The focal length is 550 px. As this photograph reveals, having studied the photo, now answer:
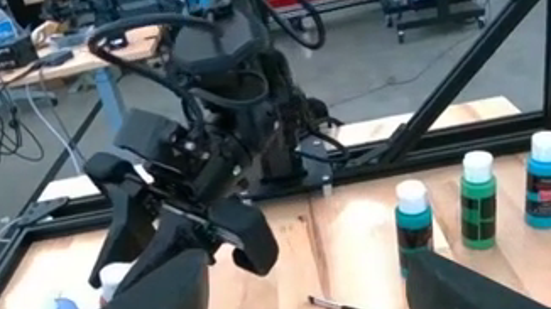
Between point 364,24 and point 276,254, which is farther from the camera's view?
point 364,24

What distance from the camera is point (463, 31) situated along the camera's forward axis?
3.897 metres

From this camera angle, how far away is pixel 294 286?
560 millimetres

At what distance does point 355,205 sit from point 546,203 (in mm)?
213

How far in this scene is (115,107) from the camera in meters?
2.405

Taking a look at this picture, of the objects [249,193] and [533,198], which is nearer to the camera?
[533,198]

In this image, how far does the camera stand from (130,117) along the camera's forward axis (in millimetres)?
403

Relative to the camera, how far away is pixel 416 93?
309.7cm

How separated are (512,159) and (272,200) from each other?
1.019ft

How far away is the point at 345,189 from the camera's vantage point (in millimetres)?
710

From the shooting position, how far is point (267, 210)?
0.702 meters

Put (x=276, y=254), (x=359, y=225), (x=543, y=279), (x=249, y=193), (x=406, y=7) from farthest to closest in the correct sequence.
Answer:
1. (x=406, y=7)
2. (x=249, y=193)
3. (x=359, y=225)
4. (x=543, y=279)
5. (x=276, y=254)

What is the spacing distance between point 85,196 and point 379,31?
3703mm

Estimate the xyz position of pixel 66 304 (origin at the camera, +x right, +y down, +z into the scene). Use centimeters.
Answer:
(-14.2, 10.2, 36.3)

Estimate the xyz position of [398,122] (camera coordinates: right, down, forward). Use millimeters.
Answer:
(189, -49, 856)

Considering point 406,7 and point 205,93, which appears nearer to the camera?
point 205,93

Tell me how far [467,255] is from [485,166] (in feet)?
0.314

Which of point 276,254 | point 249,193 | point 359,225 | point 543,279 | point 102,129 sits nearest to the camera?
point 276,254

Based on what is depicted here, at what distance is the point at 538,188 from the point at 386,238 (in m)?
0.162

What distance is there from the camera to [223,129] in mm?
450

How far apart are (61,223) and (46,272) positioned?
0.296ft

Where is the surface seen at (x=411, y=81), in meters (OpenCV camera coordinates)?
(0.801, -0.426, 3.283)

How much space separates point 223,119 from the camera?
1.478ft
